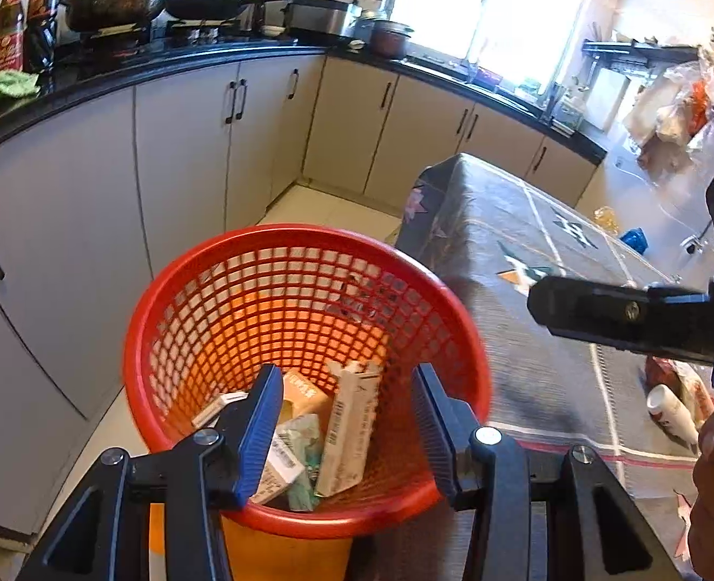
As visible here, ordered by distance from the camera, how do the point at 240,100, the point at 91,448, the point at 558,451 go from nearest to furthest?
the point at 558,451, the point at 91,448, the point at 240,100

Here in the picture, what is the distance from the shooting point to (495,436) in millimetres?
74

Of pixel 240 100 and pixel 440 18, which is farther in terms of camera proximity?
pixel 440 18

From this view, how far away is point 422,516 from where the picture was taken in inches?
5.70

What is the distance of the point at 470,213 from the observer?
360mm

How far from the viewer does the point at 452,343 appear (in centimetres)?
21.3

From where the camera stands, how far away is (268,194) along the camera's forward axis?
1.401 m

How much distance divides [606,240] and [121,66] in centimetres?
96.6

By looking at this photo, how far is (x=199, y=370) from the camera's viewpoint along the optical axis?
22.8cm

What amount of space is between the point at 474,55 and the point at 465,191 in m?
1.799

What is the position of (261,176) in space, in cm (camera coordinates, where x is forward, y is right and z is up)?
(124.4, -38.2, 45.7)

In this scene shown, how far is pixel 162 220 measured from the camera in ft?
2.343

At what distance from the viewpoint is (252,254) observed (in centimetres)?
23.5

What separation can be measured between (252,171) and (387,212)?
830 millimetres

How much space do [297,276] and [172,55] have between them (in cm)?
63.0

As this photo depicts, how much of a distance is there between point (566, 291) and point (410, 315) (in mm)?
151

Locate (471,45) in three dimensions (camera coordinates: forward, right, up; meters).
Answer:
(1.509, 0.703, 1.459)

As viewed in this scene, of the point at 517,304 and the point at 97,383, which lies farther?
the point at 97,383

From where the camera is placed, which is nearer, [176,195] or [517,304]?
[517,304]

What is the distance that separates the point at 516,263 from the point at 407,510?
0.269m

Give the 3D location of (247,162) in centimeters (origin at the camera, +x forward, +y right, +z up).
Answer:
(105.7, -38.1, 44.8)

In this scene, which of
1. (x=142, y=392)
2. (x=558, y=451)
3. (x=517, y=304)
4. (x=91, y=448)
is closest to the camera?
(x=142, y=392)

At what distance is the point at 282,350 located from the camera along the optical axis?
0.290m
